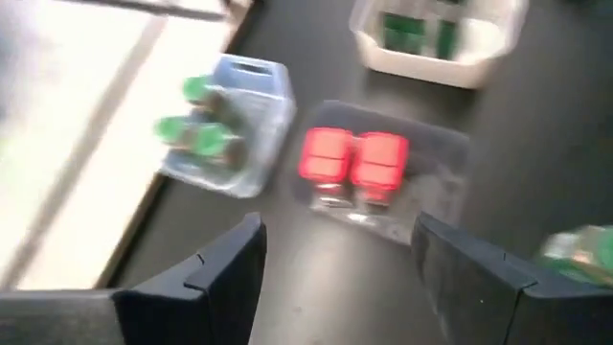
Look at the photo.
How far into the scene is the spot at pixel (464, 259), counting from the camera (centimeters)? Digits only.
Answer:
7.4
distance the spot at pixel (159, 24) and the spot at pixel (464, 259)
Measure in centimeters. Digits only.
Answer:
73.8
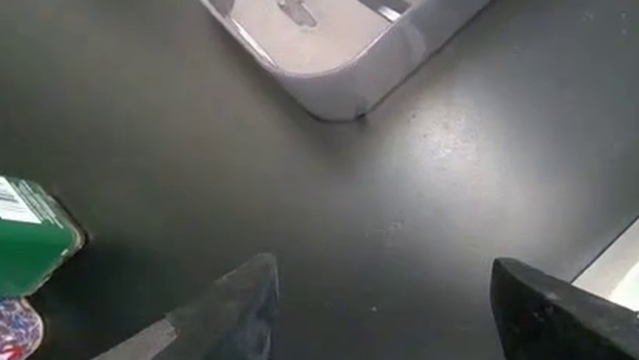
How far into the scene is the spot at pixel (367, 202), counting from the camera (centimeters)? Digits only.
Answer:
24.2
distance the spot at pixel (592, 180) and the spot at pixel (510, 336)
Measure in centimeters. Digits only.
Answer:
16.5
